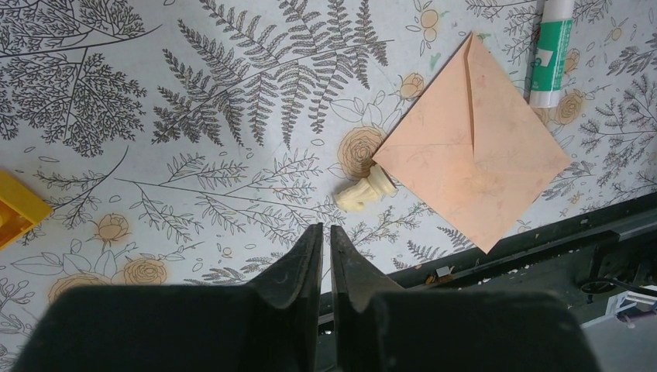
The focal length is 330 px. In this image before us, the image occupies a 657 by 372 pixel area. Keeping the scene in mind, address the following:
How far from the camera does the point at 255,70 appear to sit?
20.1cm

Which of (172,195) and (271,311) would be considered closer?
(271,311)

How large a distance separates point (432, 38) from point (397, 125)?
0.204 ft

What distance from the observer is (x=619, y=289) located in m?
0.39

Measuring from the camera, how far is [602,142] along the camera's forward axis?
12.09 inches

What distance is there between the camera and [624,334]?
1.452 feet

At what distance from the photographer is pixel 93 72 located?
0.18m

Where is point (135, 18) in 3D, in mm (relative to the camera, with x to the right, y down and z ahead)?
(-103, -91, 175)

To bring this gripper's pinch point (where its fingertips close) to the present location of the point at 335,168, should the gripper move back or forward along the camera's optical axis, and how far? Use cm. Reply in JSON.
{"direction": "forward", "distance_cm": 9.1}

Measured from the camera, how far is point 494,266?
33.9cm

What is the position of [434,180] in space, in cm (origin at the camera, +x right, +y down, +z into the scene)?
(8.3, -0.7, 26.5)

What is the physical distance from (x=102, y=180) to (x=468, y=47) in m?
0.26

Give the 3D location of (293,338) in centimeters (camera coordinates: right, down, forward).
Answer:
(-0.7, 2.7, 6.1)

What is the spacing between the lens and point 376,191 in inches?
9.29

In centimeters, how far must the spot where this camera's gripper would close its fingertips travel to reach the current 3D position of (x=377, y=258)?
14.4

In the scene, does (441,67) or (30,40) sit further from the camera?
(441,67)

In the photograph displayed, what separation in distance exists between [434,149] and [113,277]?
0.24m

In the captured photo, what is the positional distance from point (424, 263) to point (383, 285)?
253 mm

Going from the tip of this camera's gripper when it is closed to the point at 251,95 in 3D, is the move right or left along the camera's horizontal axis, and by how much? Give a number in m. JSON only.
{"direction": "left", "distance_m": 0.047}

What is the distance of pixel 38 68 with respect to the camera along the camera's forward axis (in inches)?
6.76

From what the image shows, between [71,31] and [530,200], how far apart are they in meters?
0.36

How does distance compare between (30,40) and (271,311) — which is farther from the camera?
(30,40)

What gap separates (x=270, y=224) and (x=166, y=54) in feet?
0.41

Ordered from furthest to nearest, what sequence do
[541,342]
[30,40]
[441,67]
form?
1. [441,67]
2. [30,40]
3. [541,342]

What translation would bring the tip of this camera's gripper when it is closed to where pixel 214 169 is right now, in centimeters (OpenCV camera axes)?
(-7.3, -3.2, 6.7)

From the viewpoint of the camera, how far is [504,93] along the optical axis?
0.829 feet

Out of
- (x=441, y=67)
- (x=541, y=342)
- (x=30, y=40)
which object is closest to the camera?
(x=541, y=342)
